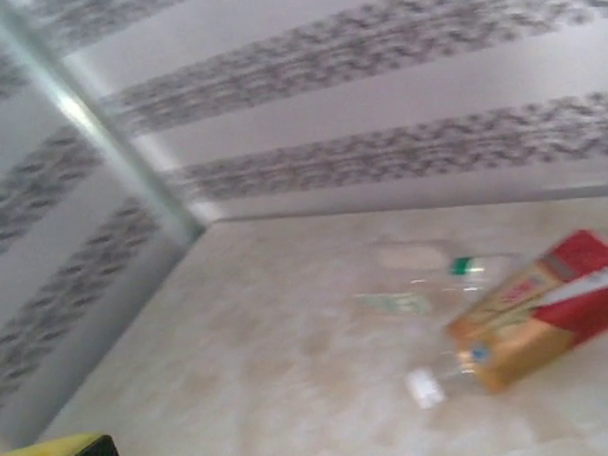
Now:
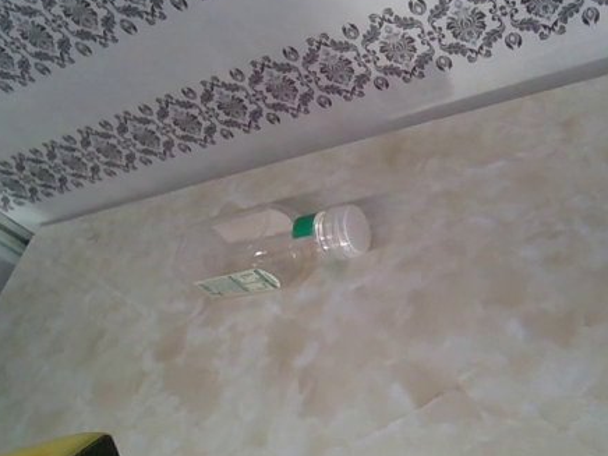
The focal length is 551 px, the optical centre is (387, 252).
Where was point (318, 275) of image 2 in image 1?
[461, 311]
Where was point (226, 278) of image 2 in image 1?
[381, 297]
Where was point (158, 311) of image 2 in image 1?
[310, 313]
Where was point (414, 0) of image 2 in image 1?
[596, 94]
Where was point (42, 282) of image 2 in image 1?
[210, 268]
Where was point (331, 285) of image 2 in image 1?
hidden
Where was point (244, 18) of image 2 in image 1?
[443, 85]
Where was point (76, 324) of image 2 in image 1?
[235, 309]
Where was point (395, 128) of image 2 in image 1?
[549, 198]
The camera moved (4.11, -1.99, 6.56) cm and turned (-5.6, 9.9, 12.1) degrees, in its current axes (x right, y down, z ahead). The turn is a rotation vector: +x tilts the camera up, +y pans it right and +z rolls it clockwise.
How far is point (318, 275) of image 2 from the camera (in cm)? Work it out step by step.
Match in image 1: (461, 311)
Lens distortion: small
With the camera's turn undone = (461, 311) rotated by (5.6, -9.9, -12.1) degrees = (371, 250)
Shift in x = 371 - 318 = 53 px
Pixels from centre = 371 - 387 = -16 px
Depth = (focal length · move right - pixels from centre · move ahead) / shift = (551 · 4.11 - (-16) · 6.56) / 53 = (2264.61 - (-104.96)) / 53 = 2369.57 / 53 = 44.7 cm
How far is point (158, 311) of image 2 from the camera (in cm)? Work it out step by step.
Match in image 1: (310, 313)
Lens distortion: small
With the camera's turn undone = (310, 313) rotated by (5.6, -9.9, -12.1) degrees = (221, 286)
Shift in x = 221 - 158 = 63 px
Pixels from centre = 221 - 387 = -166 px
Depth = (focal length · move right - pixels from centre · move ahead) / shift = (551 · 4.11 - (-166) · 6.56) / 63 = (2264.61 - (-1088.96)) / 63 = 3353.57 / 63 = 53.2 cm
